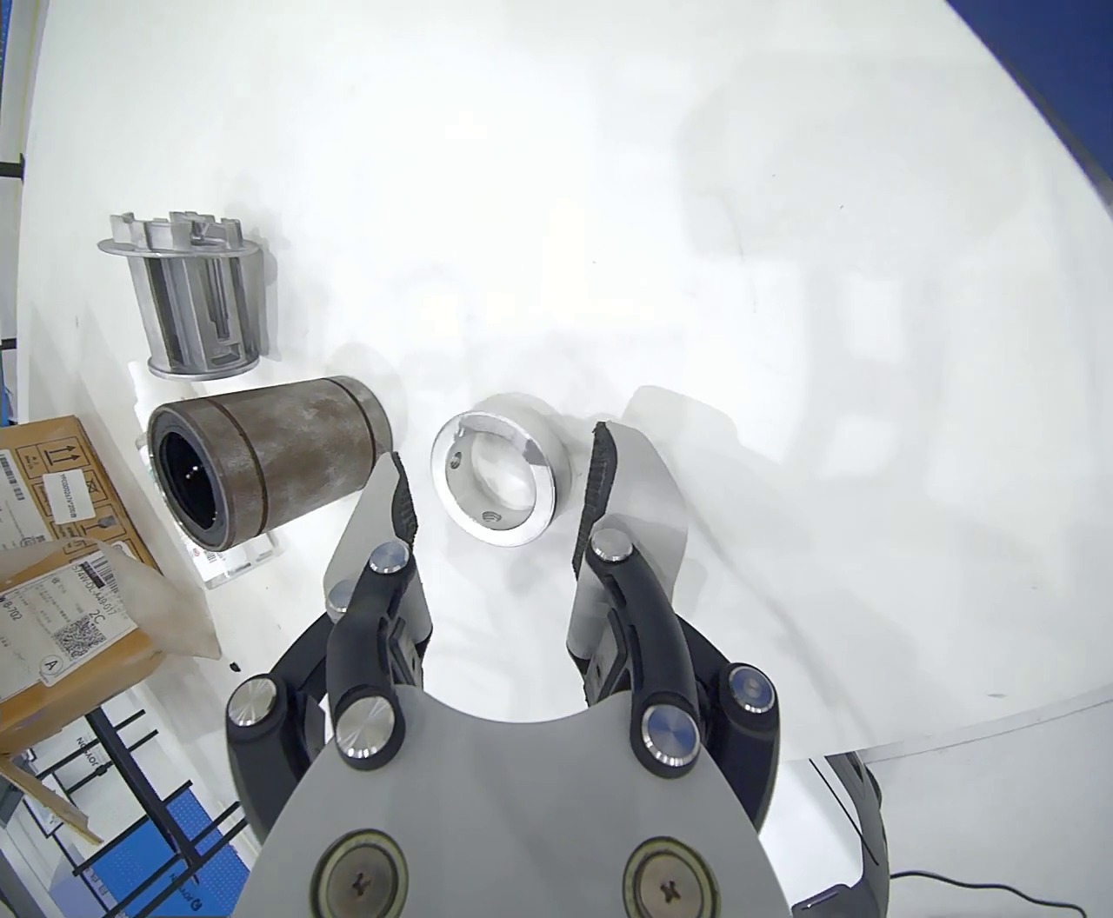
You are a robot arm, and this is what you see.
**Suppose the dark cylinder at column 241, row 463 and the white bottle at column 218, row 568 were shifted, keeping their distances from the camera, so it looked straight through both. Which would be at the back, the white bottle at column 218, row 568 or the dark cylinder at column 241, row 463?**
the white bottle

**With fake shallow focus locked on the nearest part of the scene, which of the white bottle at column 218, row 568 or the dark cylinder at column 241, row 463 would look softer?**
the white bottle

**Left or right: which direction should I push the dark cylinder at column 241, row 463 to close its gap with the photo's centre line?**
right

